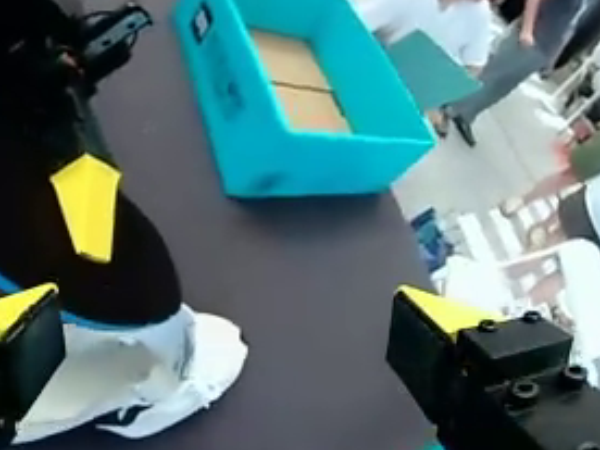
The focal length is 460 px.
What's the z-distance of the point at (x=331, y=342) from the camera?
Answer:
about 56.7 cm
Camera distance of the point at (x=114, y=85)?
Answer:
about 55.3 cm
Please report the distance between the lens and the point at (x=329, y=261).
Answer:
about 63.0 cm
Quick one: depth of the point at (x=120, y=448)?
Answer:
about 36.8 cm
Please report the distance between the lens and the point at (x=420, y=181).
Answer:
about 241.2 cm
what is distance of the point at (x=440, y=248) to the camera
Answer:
about 177.2 cm
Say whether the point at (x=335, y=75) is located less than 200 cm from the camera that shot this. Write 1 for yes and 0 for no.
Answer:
1
